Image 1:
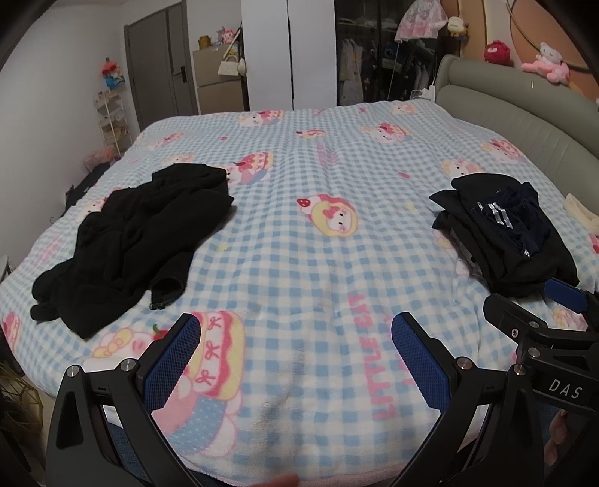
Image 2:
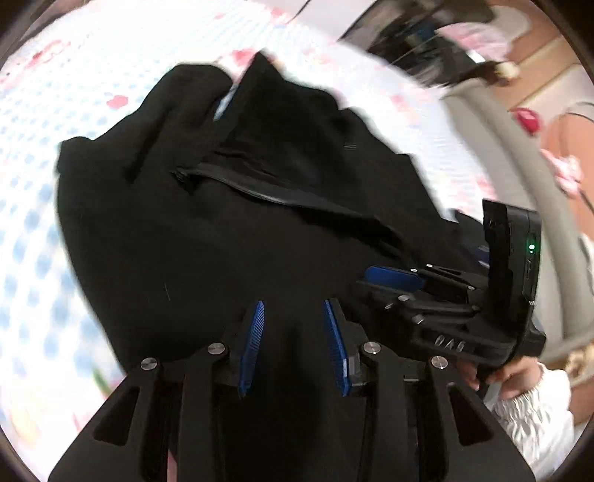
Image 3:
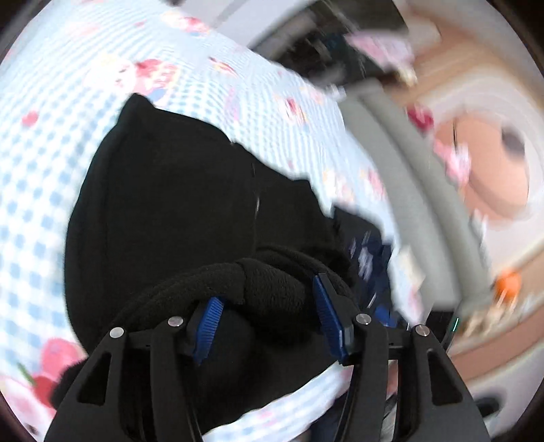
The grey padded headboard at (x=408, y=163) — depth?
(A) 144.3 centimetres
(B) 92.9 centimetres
B
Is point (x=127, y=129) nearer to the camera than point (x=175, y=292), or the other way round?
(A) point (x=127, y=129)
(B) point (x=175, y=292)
B
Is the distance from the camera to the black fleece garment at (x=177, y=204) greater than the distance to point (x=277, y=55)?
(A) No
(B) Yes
A
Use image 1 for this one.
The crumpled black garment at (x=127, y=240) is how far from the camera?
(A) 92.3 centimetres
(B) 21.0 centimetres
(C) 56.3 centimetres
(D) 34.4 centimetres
D
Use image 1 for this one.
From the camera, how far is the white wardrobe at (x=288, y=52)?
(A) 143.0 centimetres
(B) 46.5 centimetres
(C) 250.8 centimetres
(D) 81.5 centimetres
A
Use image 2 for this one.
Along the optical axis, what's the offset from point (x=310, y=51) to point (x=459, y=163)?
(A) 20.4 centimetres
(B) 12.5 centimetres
B
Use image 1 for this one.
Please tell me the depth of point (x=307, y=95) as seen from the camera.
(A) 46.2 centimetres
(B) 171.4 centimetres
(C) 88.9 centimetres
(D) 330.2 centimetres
B
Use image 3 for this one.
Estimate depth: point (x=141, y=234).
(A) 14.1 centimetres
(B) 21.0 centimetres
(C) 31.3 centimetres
B
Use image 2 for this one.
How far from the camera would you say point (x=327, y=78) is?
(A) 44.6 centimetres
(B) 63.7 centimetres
B
